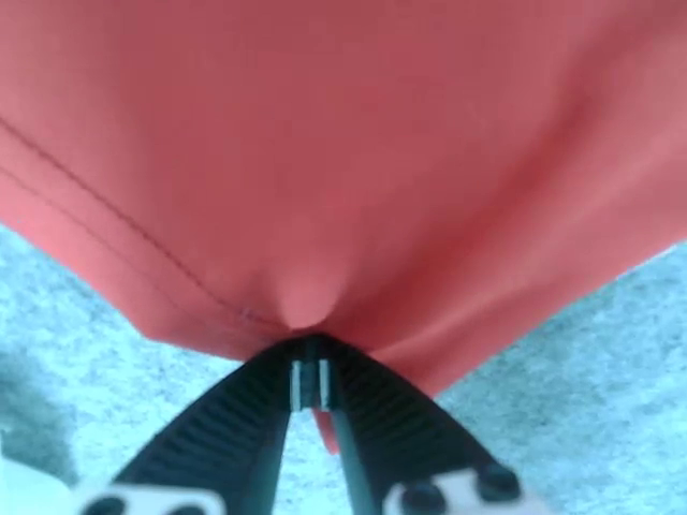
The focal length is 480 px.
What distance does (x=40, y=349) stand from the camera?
0.114 m

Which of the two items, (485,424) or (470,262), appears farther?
(485,424)

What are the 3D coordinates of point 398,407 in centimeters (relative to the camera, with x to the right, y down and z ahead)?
(1.2, 3.0, 9.9)

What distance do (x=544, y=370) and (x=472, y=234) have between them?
49 mm

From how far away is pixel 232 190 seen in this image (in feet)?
0.324

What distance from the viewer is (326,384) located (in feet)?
0.375

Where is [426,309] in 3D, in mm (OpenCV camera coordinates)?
(21, 12, 119)

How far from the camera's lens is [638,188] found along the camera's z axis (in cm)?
10.0

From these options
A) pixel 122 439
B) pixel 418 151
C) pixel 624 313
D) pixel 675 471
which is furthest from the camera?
pixel 675 471

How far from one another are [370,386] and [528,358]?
0.048m

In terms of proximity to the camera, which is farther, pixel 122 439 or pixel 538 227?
pixel 122 439

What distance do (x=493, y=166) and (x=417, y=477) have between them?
62 millimetres

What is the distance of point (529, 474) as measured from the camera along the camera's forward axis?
0.562 feet

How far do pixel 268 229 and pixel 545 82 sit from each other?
62mm

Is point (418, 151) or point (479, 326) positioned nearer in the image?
point (418, 151)

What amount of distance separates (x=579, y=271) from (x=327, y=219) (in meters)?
0.058

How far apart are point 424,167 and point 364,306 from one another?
0.039 metres

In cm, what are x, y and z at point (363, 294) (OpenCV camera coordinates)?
(0.5, 0.9, 11.9)

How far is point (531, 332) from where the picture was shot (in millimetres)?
119

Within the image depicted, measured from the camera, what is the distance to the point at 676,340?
129 mm

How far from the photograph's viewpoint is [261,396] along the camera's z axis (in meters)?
0.103

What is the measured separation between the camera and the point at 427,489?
7.7cm

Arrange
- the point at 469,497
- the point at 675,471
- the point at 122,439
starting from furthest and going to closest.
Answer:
the point at 675,471 → the point at 122,439 → the point at 469,497
